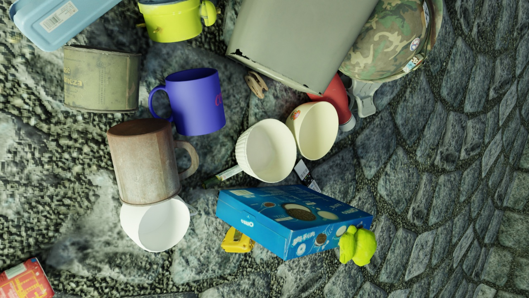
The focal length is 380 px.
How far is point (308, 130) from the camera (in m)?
0.734
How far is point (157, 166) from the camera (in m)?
0.506
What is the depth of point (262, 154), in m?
0.670
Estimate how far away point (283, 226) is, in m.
0.696
